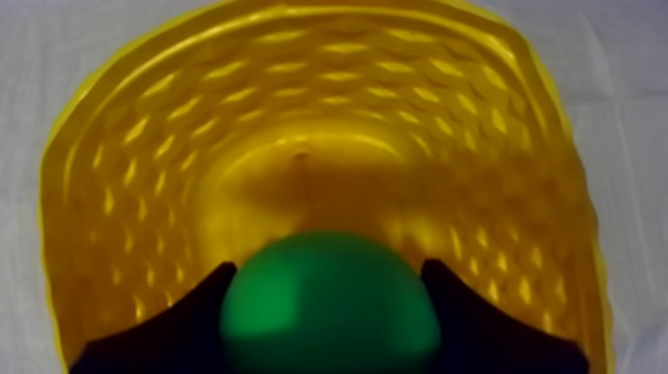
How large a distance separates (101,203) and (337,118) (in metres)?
0.13

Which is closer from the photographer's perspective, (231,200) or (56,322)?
(56,322)

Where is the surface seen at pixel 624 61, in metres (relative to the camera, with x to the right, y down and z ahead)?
(0.229, -0.104, 0.243)

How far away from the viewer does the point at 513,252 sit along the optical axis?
0.509ft

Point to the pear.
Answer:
(329, 317)

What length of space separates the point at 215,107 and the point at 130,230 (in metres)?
0.07

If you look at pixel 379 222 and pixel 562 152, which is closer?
pixel 562 152

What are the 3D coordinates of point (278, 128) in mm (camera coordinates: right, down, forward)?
(-36, -32, 206)

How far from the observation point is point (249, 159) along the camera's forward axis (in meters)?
0.21

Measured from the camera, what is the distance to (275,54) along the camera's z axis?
150mm

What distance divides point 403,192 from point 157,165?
0.416ft

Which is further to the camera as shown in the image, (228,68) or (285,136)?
(285,136)

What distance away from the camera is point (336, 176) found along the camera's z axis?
0.690 ft

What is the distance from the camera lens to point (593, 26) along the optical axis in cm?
24.8

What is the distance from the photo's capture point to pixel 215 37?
128 millimetres

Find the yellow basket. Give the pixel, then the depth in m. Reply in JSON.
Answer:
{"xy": [298, 109], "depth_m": 0.197}

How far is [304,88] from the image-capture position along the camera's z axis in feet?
0.59

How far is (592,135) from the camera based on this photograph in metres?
0.23

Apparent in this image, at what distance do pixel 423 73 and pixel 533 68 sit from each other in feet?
0.17
